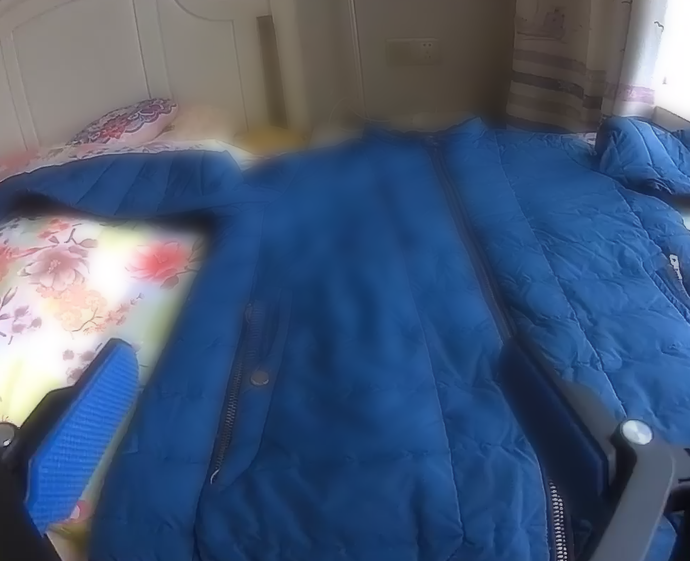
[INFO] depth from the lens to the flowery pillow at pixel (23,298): 343 mm.
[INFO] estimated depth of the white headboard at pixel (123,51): 1148 mm.
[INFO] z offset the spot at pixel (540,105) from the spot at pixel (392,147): 380 mm.
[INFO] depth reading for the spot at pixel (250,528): 201 mm.
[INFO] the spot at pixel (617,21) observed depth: 563 mm.
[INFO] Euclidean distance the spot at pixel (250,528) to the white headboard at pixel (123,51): 1445 mm.
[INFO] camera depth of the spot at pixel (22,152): 1341 mm.
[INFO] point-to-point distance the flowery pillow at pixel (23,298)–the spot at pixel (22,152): 1478 mm.
